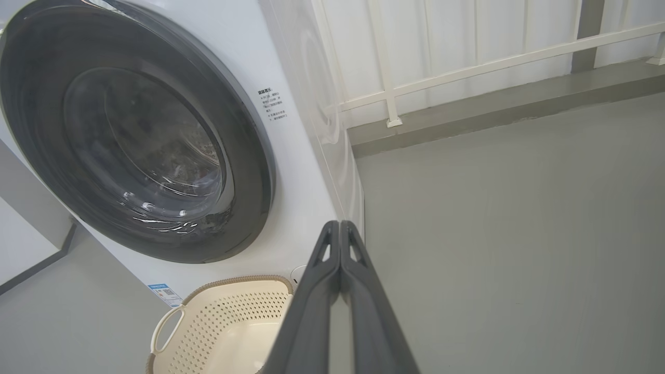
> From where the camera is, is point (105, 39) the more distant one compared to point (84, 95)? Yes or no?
no
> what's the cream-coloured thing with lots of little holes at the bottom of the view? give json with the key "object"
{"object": "basket"}
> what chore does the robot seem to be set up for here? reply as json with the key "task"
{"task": "doing laundry"}
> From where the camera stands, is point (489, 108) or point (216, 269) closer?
point (216, 269)
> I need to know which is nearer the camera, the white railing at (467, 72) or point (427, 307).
point (427, 307)
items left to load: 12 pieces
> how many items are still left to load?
12 pieces
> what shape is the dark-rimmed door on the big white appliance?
round
